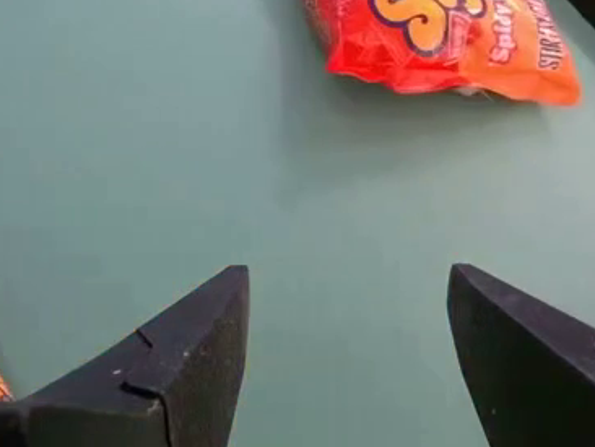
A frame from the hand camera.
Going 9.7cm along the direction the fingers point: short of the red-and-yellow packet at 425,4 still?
Yes
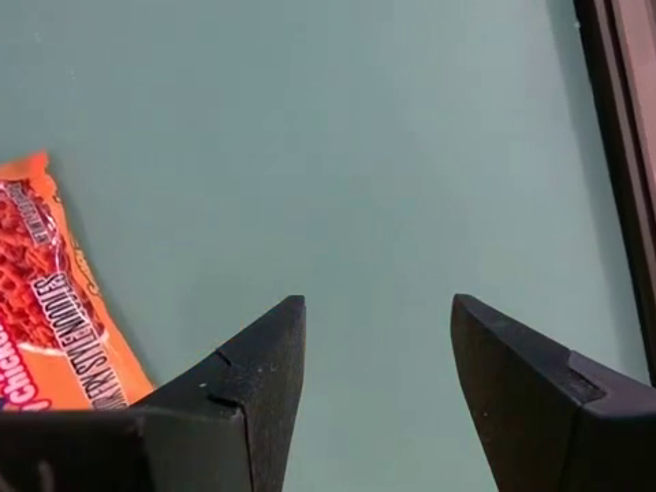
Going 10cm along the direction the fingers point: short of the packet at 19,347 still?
No
